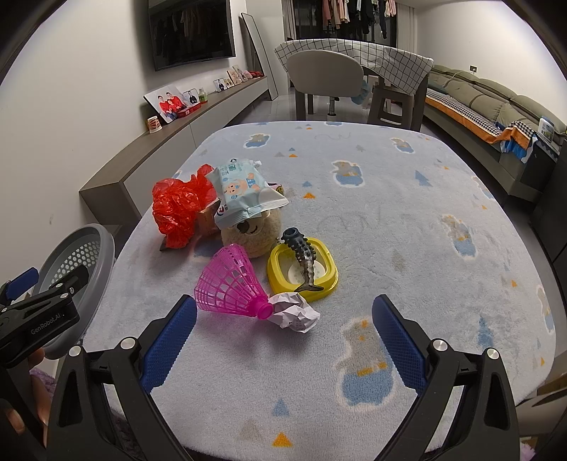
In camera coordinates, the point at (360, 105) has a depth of 230.9 centimeters.
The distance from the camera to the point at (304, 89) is 86.0 centimeters.
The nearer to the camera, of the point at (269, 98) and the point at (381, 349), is the point at (381, 349).
